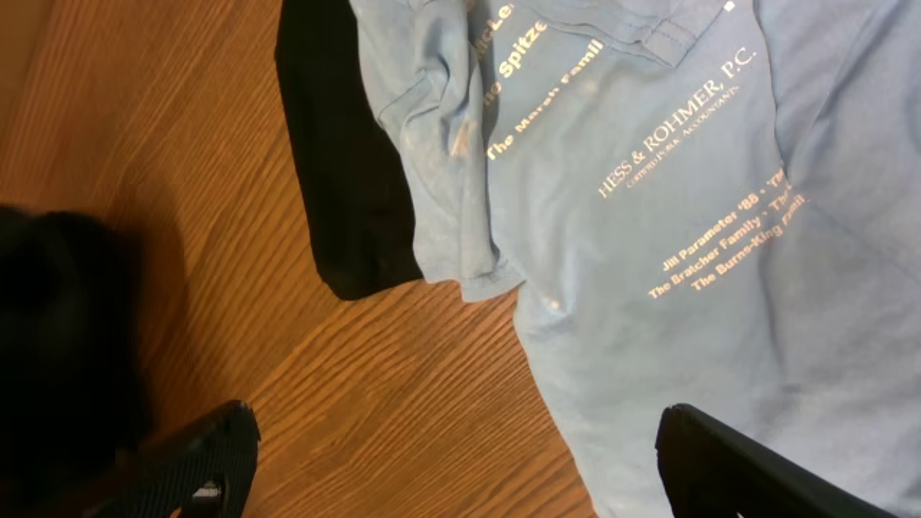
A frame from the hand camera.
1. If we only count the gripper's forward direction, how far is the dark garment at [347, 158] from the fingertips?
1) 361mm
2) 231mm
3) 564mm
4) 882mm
2
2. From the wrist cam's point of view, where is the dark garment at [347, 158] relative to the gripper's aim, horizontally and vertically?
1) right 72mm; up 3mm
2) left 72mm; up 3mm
2
